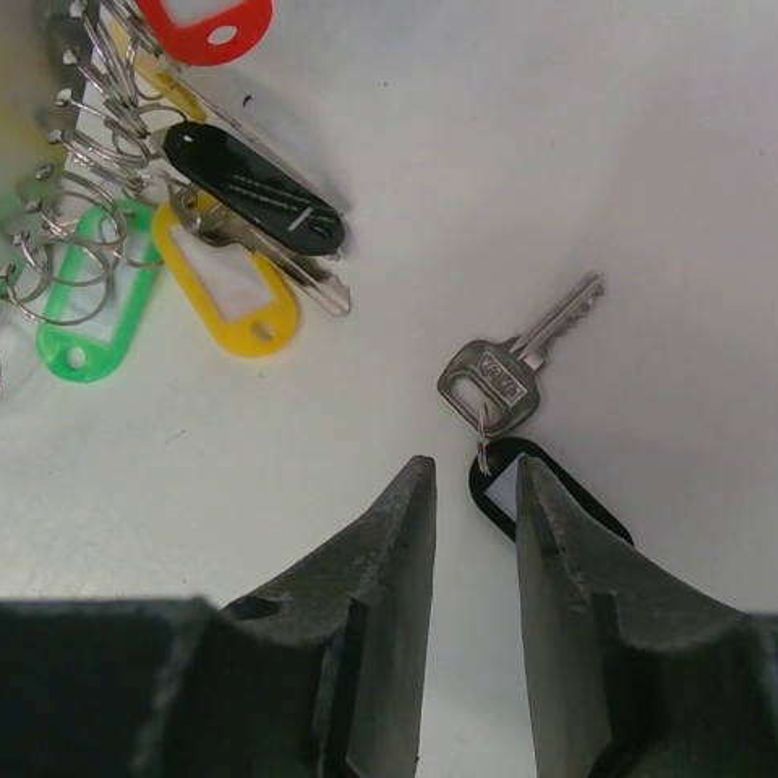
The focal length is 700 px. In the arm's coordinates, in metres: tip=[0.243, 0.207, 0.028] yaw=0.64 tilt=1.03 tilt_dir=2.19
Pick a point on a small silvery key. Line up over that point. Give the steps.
Small silvery key: pixel (493, 365)
Where the gripper would land: (471, 472)
Gap right in the image ≈ 0.007 m
Gap up in the image ≈ 0.027 m
Image right, in the arm's axes = (cos(yaw), sin(yaw)) = (cos(0.64), sin(0.64)) = (0.802, 0.597)
Image up, in the arm's axes = (-sin(yaw), cos(yaw)) = (-0.597, 0.802)
Move = gap right × image right + gap up × image up = 0.007 × (0.802, 0.597) + 0.027 × (-0.597, 0.802) = (-0.011, 0.026) m
Goal = tip + move = (0.243, 0.207) + (-0.011, 0.026) = (0.232, 0.233) m
Distance to move = √((-0.011)² + 0.026²) = 0.028 m
Lined up before moving (within 0.02 m)? 0.028 ≥ 0.02, so no
